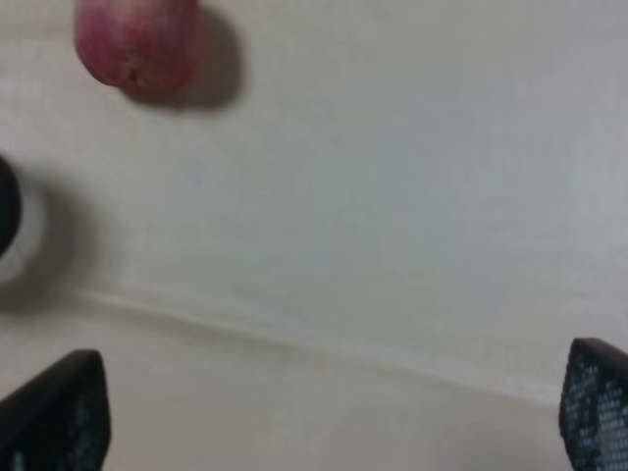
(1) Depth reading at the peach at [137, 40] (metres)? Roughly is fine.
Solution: 0.31 m
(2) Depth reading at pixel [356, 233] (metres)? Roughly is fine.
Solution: 0.36 m
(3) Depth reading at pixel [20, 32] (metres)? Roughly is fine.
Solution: 0.36 m
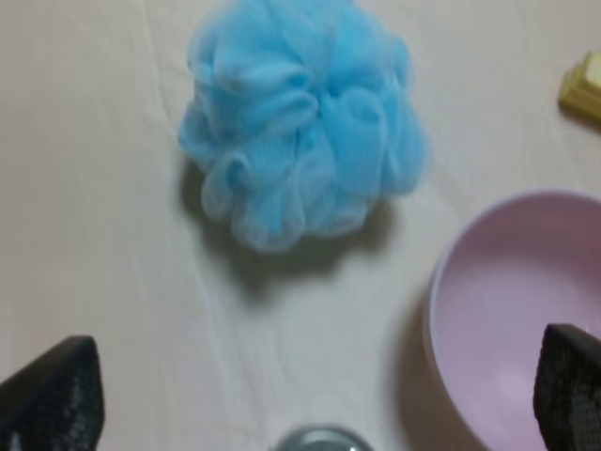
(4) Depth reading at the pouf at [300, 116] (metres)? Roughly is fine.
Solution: 0.27 m
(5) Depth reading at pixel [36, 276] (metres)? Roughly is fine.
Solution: 0.33 m
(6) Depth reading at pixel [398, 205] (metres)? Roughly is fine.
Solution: 0.37 m
